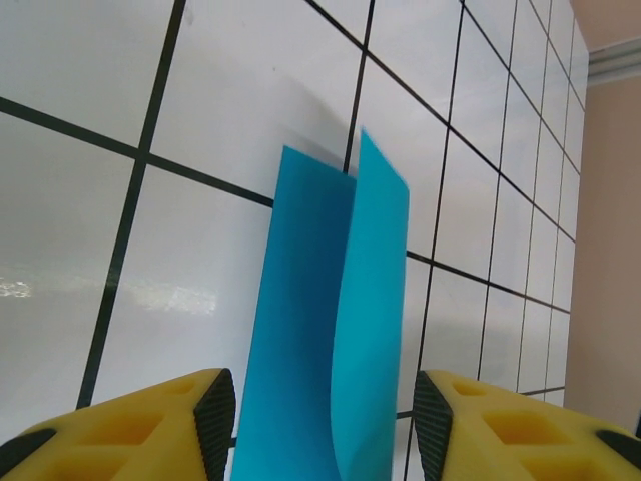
### Estimate how far from the lens the point at (278, 145) is. In centimetres, please. No need to be exact. Say it as you would aloud.
eighteen centimetres

### How much greater is the camera distance to the point at (445, 333) than to the point at (311, 259) in centimetres? No need to be exact. Say it as you would aloud.
ten centimetres

### I need to know which of the point at (271, 38) and the point at (178, 419) is farther from the camera.
the point at (271, 38)

### Is the camera more than 10 centimetres away from the point at (305, 376)? Yes or no?
yes

### Range to the point at (30, 260) in centimetres? No need to be exact. Say it as you would aloud.
eleven centimetres

### Find the real distance, not the image one, between the point at (30, 260) and the point at (305, 376). In centimetres, please. No need to be exact. Say it as you would aloud.
twelve centimetres

### how far apart the point at (178, 419) and the point at (271, 38)
In centimetres, please. No need to be exact. Say it as you would aloud.
sixteen centimetres

### Estimate the true distance between the point at (445, 333) and the point at (311, 259). In centimetres, please. No need to be exact. Say it as you would aloud.
fifteen centimetres

